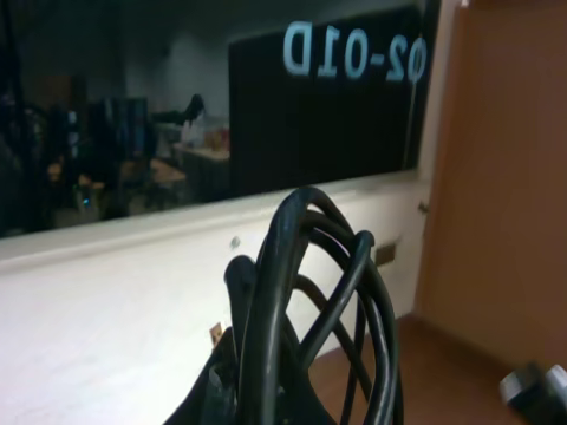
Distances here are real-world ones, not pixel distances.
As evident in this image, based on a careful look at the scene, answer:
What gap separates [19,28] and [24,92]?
2.91 inches

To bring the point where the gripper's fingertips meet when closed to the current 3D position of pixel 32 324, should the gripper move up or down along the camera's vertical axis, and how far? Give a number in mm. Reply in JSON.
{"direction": "down", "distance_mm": 116}

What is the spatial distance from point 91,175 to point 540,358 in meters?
0.965

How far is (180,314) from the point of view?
0.632 meters

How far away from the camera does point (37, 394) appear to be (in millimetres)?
519

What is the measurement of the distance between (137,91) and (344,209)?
47.0 centimetres

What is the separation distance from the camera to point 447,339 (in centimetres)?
98.5

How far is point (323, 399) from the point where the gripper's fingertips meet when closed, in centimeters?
76.0

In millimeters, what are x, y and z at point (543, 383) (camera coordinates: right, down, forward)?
(138, 90, 209)

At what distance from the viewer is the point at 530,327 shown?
860 millimetres

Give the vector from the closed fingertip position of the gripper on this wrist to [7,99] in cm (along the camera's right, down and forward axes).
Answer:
(-33.5, -17.4, 35.7)

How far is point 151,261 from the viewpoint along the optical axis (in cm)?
57.6

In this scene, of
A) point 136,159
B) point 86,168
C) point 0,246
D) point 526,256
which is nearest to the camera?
point 0,246

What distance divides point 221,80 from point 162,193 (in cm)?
20.7

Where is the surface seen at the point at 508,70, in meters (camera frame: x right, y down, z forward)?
(0.463, -0.294, 0.813)

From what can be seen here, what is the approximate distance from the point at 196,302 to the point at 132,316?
10.8cm

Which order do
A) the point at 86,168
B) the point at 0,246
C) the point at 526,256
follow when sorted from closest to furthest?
the point at 0,246 < the point at 86,168 < the point at 526,256

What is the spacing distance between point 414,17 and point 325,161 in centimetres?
38.3

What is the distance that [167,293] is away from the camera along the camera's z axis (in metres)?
0.606

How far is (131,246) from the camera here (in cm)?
55.1

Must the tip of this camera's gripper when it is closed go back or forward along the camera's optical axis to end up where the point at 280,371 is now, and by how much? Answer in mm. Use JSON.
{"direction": "back", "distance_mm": 25}

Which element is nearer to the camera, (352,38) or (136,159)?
(136,159)

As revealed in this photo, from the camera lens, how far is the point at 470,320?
0.966 metres

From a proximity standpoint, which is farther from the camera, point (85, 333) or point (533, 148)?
point (533, 148)

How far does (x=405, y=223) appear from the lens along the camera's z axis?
0.968 m

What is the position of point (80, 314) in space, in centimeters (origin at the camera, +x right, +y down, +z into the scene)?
(-29.0, 14.6, 52.9)

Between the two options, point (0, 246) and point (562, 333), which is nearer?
point (0, 246)
